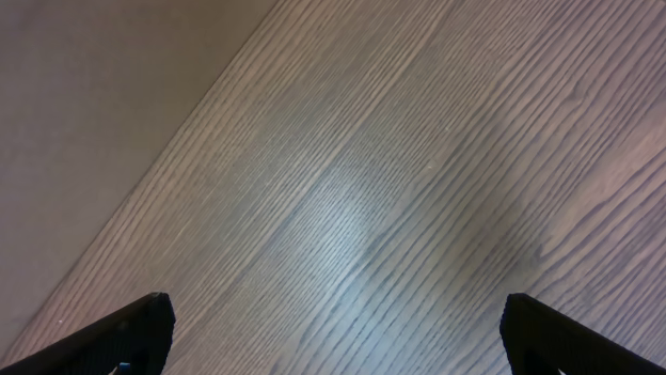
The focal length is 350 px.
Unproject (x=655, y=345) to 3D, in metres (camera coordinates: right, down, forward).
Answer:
(0.268, 0.131, 0.287)

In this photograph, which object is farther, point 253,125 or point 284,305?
point 253,125

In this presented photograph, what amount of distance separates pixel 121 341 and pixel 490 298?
0.314 metres

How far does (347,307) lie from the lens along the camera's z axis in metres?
0.339

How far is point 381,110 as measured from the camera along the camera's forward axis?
0.355 meters

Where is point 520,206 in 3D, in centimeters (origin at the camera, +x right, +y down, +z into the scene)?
(17.3, 1.8, 31.9)

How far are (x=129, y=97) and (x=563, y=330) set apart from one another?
36.8cm

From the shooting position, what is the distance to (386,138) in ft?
1.148

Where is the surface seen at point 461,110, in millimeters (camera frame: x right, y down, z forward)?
(126, -75, 339)

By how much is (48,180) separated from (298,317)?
265mm

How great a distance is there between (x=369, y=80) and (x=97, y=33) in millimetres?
241

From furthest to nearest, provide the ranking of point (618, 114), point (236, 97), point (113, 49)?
1. point (236, 97)
2. point (618, 114)
3. point (113, 49)

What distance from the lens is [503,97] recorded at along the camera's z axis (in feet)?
1.091

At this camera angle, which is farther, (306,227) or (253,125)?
(253,125)

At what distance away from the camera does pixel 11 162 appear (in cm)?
27.5

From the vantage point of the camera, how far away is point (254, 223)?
368mm

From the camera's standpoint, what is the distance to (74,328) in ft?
1.305

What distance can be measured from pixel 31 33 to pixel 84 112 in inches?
3.07

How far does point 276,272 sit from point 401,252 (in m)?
0.129

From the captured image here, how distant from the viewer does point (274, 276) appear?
35.7cm

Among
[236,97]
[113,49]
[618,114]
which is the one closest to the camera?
[113,49]

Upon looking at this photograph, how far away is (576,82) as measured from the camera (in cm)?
32.1

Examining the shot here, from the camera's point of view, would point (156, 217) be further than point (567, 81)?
Yes
